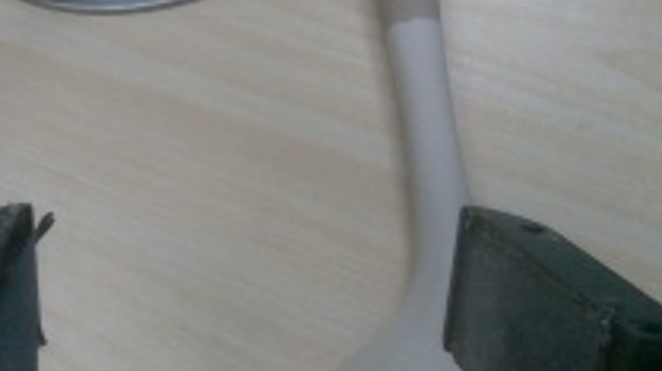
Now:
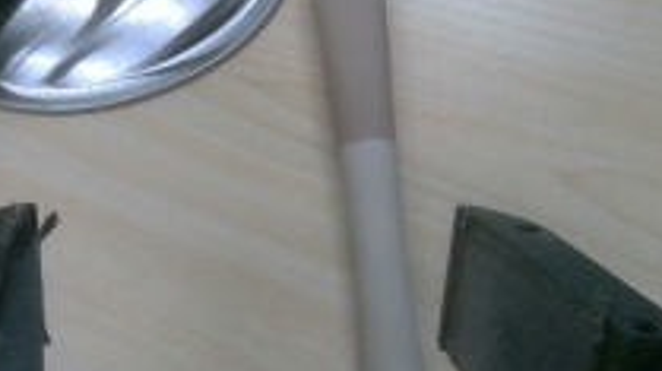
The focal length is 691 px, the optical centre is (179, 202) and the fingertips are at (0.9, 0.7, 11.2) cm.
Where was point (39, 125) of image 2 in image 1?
[94, 23]
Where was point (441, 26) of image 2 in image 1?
out of view
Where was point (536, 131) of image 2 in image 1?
[578, 20]
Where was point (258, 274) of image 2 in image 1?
[310, 143]
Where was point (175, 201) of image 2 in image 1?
[228, 84]
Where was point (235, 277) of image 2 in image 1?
[288, 146]
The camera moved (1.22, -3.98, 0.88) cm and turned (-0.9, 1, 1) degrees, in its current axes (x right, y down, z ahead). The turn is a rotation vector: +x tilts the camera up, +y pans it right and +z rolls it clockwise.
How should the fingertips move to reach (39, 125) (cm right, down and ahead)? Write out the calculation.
In image 1: (94, 23)
Lens distortion: small
Corrected for the turn = (94, 23) rotated by (0.9, -1, -1) degrees = (78, 13)
Shift in y = 13 - 125 = -112 px
Pixels from centre = 13 - 202 = -189 px
Depth = (focal length * move down - pixels from centre * move ahead) / shift = (691 * (-3.98) - (-189) * 0.88) / (-112) = (-2750.18 - (-166.32)) / (-112) = -2583.86 / (-112) = 23.1 cm
Right of the camera = (x - centre x) * depth / focal length = (39 - 179) * 23.1 / 691 = -4.7 cm
Down from the camera = (y - centre y) * depth / focal length = (125 - 202) * 23.1 / 691 = -2.6 cm
From the fingertips = (right, down, depth) - fingertips = (-4.7, -2.6, 23.1) - (0.9, 0.7, 11.2) = (-5.6, -3.3, 11.9) cm
Between the fingers? no
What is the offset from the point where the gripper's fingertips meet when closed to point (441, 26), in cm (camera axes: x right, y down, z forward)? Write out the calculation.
In image 1: out of view, so can't triangulate
Estimated depth ≈ 22.7 cm
Right of the camera = (x - centre x) * depth / focal length = (441 - 179) * 22.7 / 691 = 8.6 cm
Down from the camera = (y - centre y) * depth / focal length = (26 - 202) * 22.7 / 691 = -5.8 cm
From the fingertips = (right, down, depth) - fingertips = (8.6, -5.8, 22.7) - (0.9, 0.7, 11.2) = (7.7, -6.5, 11.5) cm
Between the fingers? no
